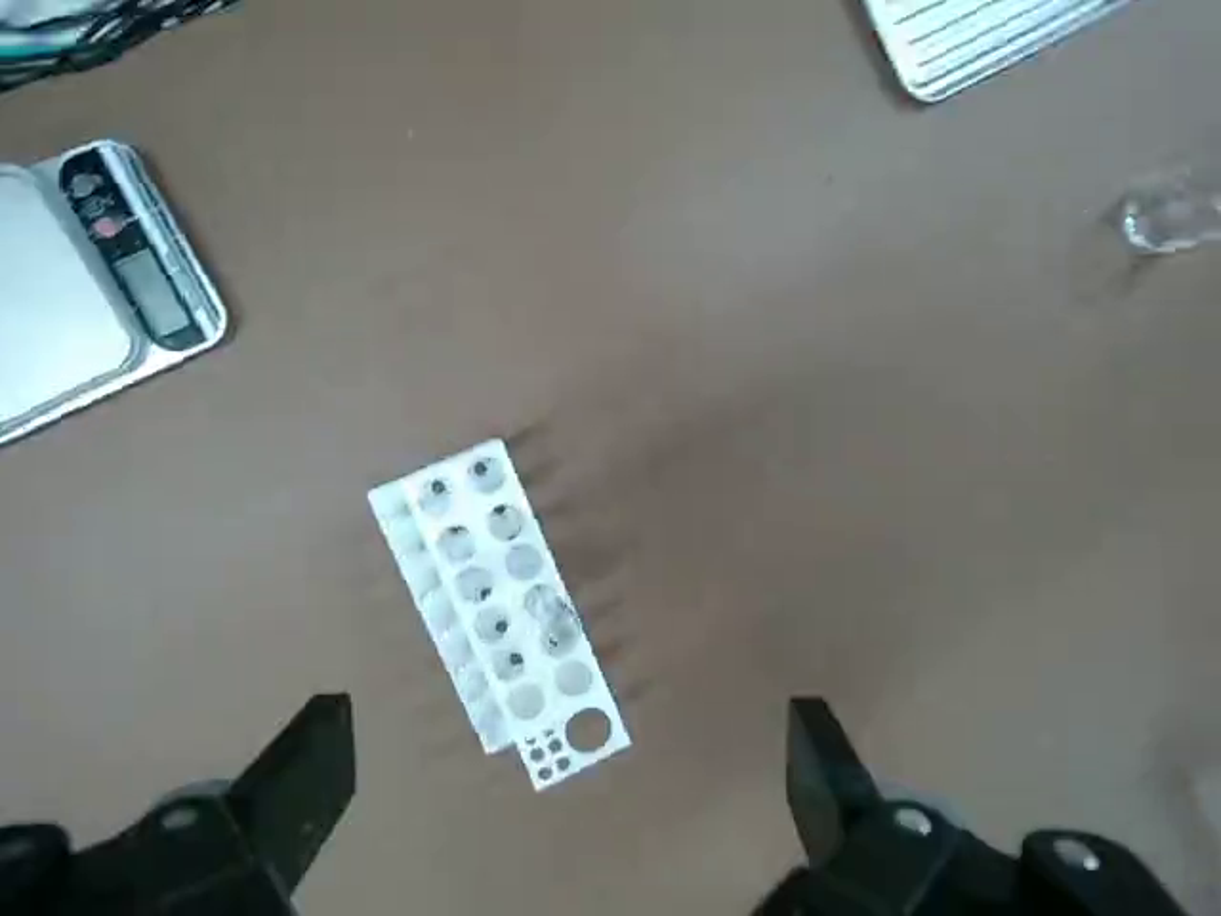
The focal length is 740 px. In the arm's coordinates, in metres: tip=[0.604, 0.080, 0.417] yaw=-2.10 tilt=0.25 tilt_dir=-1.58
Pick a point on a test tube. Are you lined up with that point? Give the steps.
Test tube: pixel (550, 615)
Where the gripper would land: (501, 547)
Gap right in the picture: about 0.031 m
Gap up in the picture: about -0.045 m
Picture right, in the arm's axes = (cos(yaw), sin(yaw)) = (cos(-2.10), sin(-2.10)) = (-0.505, -0.863)
Picture up, in the arm's axes = (-sin(yaw), cos(yaw)) = (0.863, -0.505)
Move = gap right * picture right + gap up * picture up = 0.031 * (-0.505, -0.863) + (-0.045) * (0.863, -0.505) = (-0.054, -0.004) m
Goal = tip + move = (0.604, 0.080) + (-0.054, -0.004) = (0.550, 0.076) m
Length of the move = sqrt((-0.054)^2 + (-0.004)^2) = 0.054 m
Lined up (within 0.02 m)? 0.054 >= 0.02, so no
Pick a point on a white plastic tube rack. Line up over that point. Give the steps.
White plastic tube rack: pixel (498, 615)
Where the gripper would land: (501, 547)
Gap right in the picture: about -0.002 m
Gap up in the picture: about -0.043 m
Picture right, in the arm's axes = (cos(yaw), sin(yaw)) = (cos(-2.10), sin(-2.10)) = (-0.505, -0.863)
Picture up, in the arm's axes = (-sin(yaw), cos(yaw)) = (0.863, -0.505)
Move = gap right * picture right + gap up * picture up = -0.002 * (-0.505, -0.863) + (-0.043) * (0.863, -0.505) = (-0.036, 0.023) m
Goal = tip + move = (0.604, 0.080) + (-0.036, 0.023) = (0.568, 0.103) m
Length of the move = sqrt((-0.036)^2 + 0.023^2) = 0.043 m
Lined up to begin with (within 0.02 m)? 0.043 >= 0.02, so no
